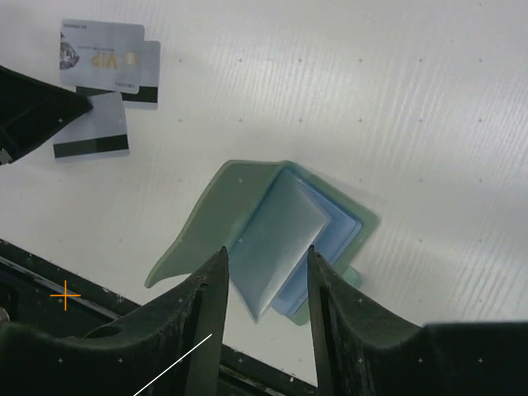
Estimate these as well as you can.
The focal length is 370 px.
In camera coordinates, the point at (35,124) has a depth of 28.8cm.
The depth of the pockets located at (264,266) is 25.7cm.
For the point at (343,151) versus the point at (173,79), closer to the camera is the point at (343,151).
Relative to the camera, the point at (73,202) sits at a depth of 35.0cm.
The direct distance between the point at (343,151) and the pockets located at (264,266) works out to 9.7cm.
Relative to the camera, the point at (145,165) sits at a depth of 31.8cm.
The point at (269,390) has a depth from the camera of 30.7cm.
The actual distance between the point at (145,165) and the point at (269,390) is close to 21.6cm.
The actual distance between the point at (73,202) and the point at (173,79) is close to 15.1cm.
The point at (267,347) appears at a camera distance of 29.9cm.
